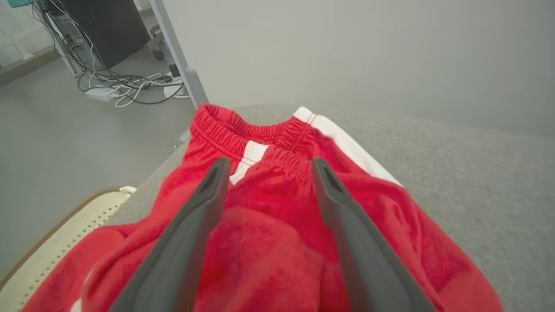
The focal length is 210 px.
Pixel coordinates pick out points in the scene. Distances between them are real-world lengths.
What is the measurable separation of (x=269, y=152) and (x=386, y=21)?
0.385 metres

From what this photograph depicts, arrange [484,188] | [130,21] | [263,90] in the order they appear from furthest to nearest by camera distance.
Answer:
[130,21] > [263,90] > [484,188]

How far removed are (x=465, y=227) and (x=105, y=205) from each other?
633mm

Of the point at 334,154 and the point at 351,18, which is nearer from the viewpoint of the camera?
the point at 334,154

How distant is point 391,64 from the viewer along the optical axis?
0.421 metres

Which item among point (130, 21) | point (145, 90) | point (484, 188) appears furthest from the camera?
point (130, 21)

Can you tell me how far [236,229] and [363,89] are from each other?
18.55 inches

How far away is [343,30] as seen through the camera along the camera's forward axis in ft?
1.363

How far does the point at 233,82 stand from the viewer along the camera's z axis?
2.082 ft

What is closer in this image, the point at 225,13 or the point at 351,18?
the point at 351,18

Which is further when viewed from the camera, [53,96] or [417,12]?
[53,96]

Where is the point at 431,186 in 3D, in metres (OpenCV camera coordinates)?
(0.112, 0.026, 0.152)

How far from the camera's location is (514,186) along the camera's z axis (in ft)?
0.478

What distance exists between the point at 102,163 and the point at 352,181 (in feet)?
3.395

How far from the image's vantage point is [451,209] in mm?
138

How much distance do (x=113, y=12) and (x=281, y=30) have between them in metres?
1.603

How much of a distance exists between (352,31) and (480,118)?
31.4 cm

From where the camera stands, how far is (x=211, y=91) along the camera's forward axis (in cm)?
70.4

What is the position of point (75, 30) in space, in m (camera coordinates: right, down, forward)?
(-1.272, -0.759, 1.241)

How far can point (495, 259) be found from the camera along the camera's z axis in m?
0.112

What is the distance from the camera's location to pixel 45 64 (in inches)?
74.07

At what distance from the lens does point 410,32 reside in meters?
0.371

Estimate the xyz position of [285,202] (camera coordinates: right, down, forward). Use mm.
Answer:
(4, 29, 120)
